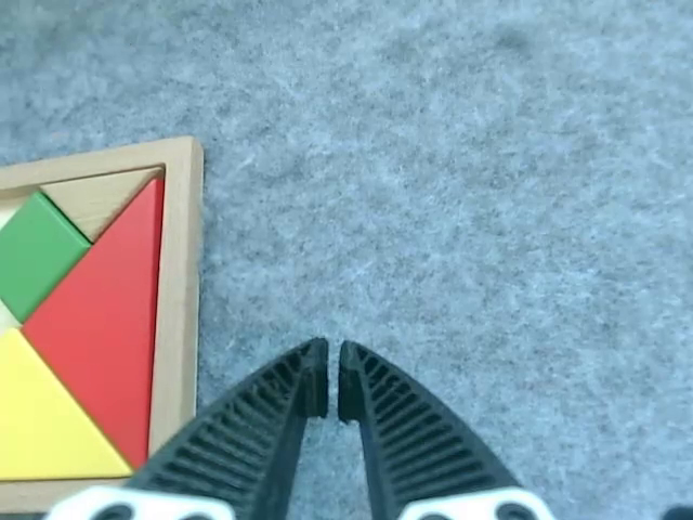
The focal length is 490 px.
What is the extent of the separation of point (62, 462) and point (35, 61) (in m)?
0.168

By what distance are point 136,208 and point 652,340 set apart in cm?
16.6

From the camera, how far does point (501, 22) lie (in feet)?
0.559

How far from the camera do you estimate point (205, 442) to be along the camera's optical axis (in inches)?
3.51

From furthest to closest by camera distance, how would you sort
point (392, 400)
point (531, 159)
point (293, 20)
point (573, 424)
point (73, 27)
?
point (73, 27), point (293, 20), point (531, 159), point (573, 424), point (392, 400)

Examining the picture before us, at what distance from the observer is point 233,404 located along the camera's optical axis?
10.0cm

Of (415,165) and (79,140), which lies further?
(79,140)

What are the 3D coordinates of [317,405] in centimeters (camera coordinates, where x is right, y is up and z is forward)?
(-1.0, -3.5, 11.7)

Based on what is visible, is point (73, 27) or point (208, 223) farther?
point (73, 27)

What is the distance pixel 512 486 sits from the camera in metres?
0.080

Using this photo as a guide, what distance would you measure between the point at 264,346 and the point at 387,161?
73 mm

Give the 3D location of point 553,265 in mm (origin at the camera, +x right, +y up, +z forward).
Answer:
(58, -2, 146)

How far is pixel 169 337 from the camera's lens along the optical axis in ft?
0.512

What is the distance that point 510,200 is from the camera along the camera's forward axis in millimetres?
154

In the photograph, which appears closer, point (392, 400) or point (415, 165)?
point (392, 400)

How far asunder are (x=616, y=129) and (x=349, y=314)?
0.101 metres

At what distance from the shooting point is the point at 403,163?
0.164m

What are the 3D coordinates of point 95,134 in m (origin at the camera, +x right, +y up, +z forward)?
(-0.104, 0.050, 0.195)

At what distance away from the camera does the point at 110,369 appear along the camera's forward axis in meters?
0.156

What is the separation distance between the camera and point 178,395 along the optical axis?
5.92 inches

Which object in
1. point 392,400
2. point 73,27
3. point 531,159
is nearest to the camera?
point 392,400

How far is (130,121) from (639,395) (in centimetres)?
19.8

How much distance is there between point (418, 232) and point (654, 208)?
0.069 meters
